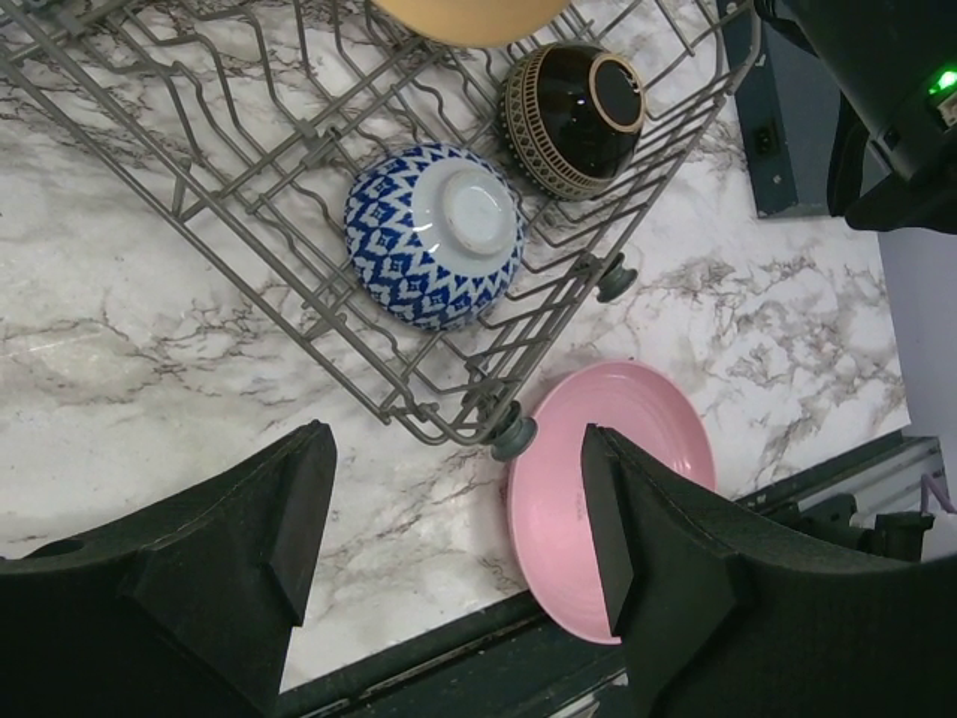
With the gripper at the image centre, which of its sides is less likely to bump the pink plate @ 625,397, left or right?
left
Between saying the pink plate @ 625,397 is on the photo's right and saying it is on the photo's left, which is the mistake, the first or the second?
the second
